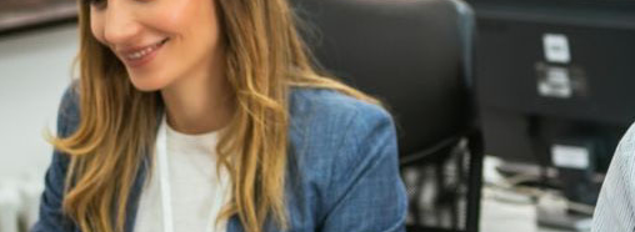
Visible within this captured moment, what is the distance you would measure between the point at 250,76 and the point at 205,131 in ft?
0.40

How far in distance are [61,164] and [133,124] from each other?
0.44 ft

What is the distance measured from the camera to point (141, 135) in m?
2.07

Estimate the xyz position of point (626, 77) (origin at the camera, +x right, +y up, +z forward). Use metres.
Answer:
(0.52, 0.06, 2.53)

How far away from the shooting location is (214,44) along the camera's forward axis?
2.01m

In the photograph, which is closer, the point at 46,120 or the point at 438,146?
the point at 438,146

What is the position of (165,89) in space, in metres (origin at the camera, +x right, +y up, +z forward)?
(-0.21, 0.04, 2.05)

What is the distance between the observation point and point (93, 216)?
2.04m

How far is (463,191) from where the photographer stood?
2.36 m

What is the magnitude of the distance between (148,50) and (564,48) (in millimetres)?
909

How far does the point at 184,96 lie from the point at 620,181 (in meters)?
0.62

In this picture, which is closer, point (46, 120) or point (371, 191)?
point (371, 191)

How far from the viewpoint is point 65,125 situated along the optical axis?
216cm

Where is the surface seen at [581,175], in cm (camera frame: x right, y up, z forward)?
(48, -11, 270)

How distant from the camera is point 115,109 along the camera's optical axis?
2.07 metres

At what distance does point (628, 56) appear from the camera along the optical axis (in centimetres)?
251

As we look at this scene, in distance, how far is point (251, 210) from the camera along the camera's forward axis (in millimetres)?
1932

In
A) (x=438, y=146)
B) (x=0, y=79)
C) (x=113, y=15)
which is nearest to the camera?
(x=113, y=15)

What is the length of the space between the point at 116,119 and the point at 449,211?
1.95ft

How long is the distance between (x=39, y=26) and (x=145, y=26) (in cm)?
116

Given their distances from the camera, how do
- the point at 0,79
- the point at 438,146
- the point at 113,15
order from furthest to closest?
the point at 0,79 → the point at 438,146 → the point at 113,15

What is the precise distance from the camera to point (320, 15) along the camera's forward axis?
2424 mm

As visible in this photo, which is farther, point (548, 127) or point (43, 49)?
point (43, 49)
